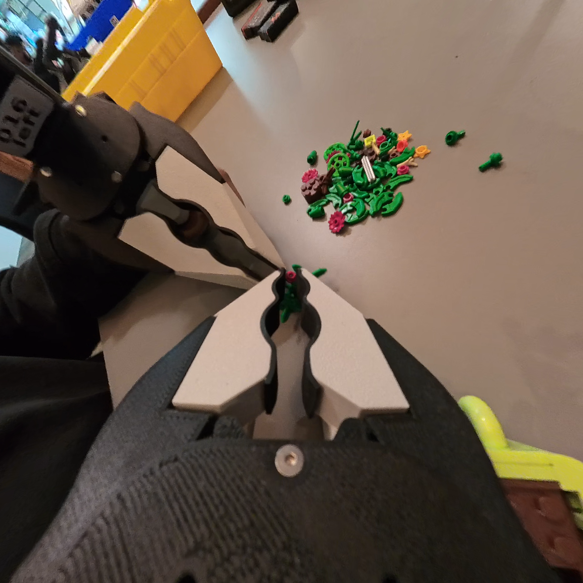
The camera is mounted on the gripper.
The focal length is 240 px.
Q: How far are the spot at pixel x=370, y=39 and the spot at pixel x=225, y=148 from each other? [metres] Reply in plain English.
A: Estimated: 0.189 m.
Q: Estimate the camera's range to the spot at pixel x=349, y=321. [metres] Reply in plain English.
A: Roughly 0.093 m.
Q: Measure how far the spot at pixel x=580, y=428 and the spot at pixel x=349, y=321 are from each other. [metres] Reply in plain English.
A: ~0.098 m
